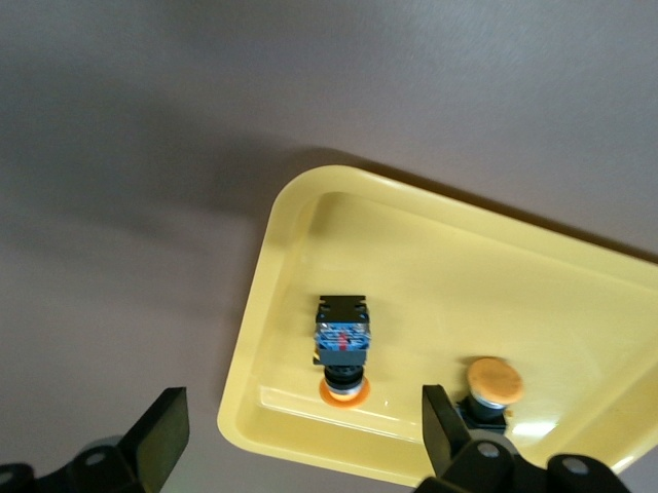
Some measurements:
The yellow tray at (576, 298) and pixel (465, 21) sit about 19.5 cm from each other.
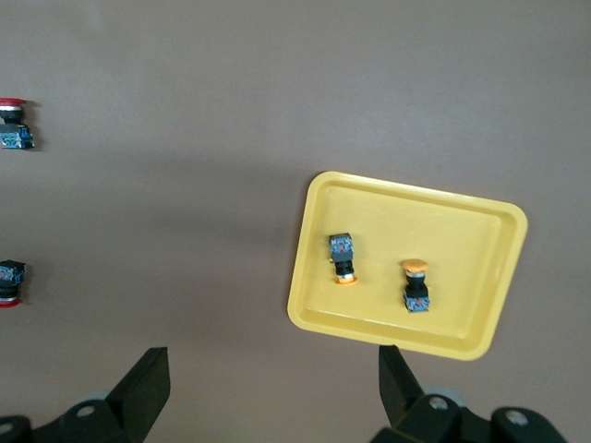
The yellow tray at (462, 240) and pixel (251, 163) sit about 35.7 cm from each other.
